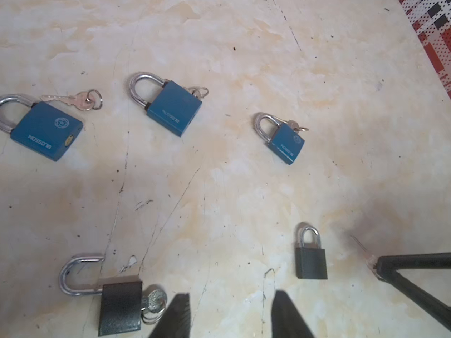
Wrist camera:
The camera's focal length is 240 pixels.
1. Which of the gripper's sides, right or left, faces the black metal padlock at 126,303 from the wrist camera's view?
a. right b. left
b
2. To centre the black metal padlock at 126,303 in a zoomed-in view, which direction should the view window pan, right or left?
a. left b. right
a
